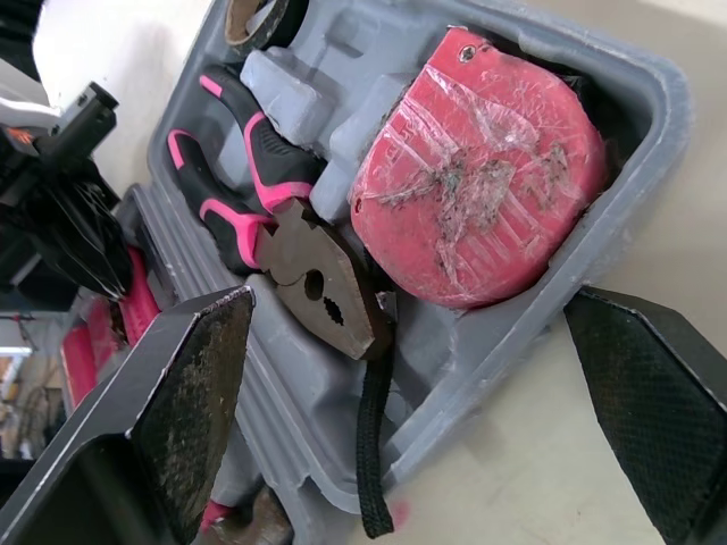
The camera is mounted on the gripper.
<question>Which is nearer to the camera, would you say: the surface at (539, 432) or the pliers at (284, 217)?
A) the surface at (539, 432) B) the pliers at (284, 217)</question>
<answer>A) the surface at (539, 432)</answer>
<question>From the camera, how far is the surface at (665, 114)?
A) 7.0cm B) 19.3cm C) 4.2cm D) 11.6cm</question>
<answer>A) 7.0cm</answer>
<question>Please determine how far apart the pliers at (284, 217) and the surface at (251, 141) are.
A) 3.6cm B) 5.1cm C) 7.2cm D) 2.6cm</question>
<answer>A) 3.6cm</answer>
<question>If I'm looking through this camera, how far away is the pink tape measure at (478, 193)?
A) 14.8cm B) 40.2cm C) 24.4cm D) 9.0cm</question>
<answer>D) 9.0cm</answer>
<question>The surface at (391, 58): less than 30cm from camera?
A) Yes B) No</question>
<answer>A) Yes</answer>
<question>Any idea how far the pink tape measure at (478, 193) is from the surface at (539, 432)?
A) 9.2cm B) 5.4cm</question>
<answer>B) 5.4cm</answer>
